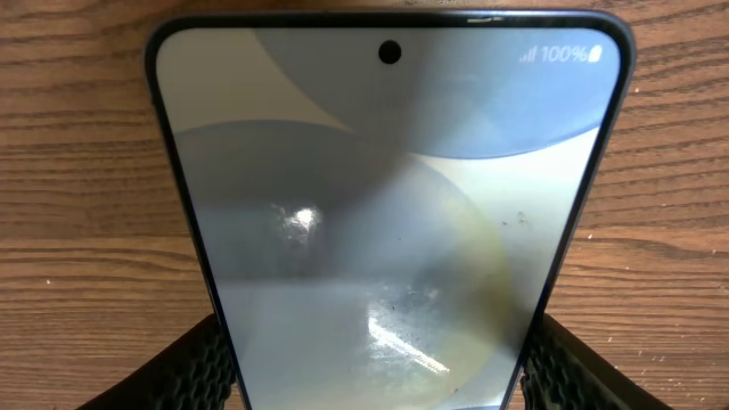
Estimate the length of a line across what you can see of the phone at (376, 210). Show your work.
Physical size ≈ 7.5 cm
Edges: (185, 210), (580, 210)
Size in pixels = 580 - 185 = 395 px
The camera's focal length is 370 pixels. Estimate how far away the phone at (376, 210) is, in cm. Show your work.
Depth = focal length * physical size / size in pixels = 370 * 7.5 / 395 = 7.0 cm
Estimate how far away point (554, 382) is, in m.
0.08
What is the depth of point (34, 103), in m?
0.12
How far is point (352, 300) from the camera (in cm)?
8.2
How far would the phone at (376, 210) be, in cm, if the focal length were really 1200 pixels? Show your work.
Depth = focal length * physical size / size in pixels = 1200 * 7.5 / 395 = 22.8 cm
